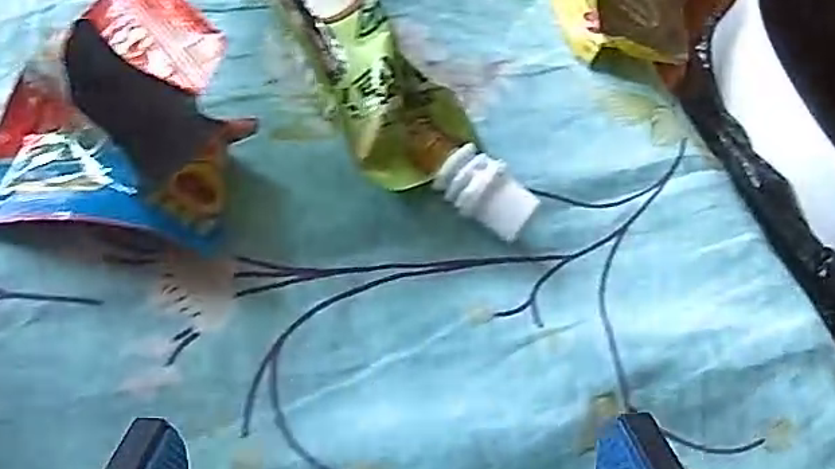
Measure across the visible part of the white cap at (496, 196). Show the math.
Physical size: about 2.8 cm
Edge pixels: (443, 162), (530, 219)
Size in pixels = sqrt((530 - 443)^2 + (219 - 162)^2) = 104 px
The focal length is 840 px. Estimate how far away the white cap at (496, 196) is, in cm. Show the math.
Depth = focal length * physical size / size in pixels = 840 * 2.8 / 104 = 22.6 cm
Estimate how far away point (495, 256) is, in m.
0.22
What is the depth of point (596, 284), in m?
0.23
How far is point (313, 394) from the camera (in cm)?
18.4
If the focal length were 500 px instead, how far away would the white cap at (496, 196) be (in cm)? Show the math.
Depth = focal length * physical size / size in pixels = 500 * 2.8 / 104 = 13.5 cm
